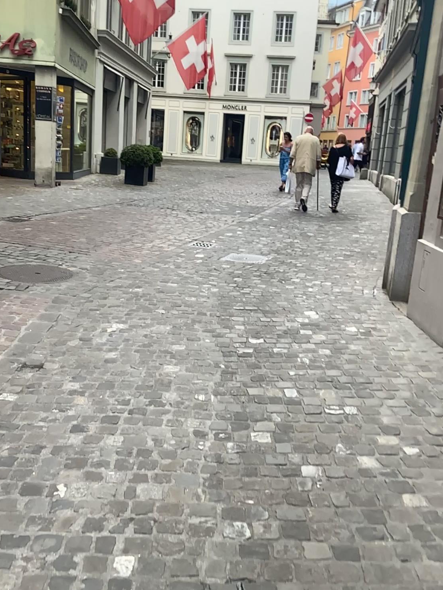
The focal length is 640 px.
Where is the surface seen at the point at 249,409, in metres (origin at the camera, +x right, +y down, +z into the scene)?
(0.15, 0.60, 3.33)

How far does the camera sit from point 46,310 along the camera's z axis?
15.7ft

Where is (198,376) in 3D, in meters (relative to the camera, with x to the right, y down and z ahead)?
(-0.13, 0.48, 3.75)

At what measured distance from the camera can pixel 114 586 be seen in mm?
1990

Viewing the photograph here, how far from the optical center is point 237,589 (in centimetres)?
201

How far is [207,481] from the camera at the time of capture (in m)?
2.63

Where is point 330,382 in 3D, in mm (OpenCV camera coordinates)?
(636, 512, 3737)

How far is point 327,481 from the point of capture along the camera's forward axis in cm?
267

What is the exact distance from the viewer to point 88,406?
3.28m

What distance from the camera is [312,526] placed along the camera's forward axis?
2.36 meters

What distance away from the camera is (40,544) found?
2.17 m

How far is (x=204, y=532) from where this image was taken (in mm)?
2295

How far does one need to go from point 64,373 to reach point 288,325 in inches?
71.2

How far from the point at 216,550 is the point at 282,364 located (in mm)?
1894
